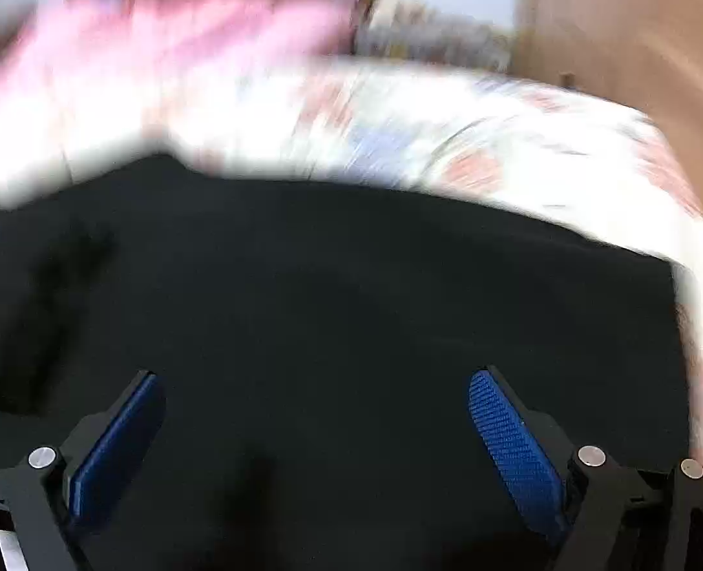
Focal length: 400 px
Q: For this image, determine the depth of the point at column 539, row 482. I need it in cm. No need to be exact. Format: JSON
A: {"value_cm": 7}
Q: Does the point at column 92, row 500 lie farther from the camera than the point at column 336, row 299? Format: JSON
A: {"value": false}
Q: What's the camera's distance to the point at column 461, row 453, in cm? No need to be exact. Format: JSON
A: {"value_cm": 13}
